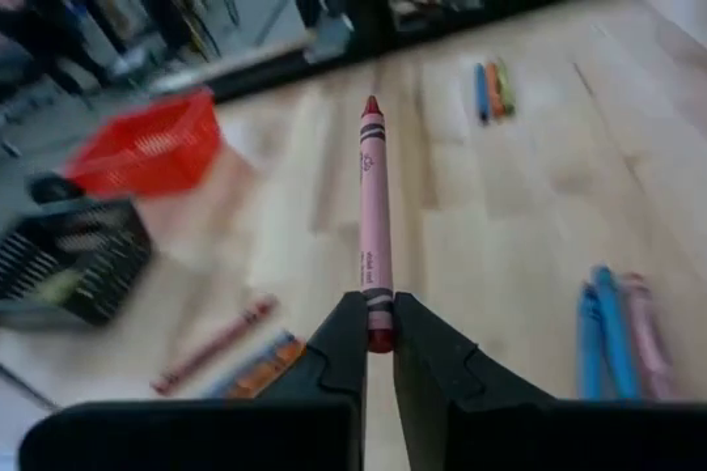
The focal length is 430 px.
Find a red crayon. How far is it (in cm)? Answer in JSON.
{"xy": [254, 314], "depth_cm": 27.9}
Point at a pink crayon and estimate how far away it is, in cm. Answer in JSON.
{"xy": [377, 270], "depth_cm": 11.2}
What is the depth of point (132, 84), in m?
3.886
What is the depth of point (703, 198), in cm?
23.1
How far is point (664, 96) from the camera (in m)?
0.297
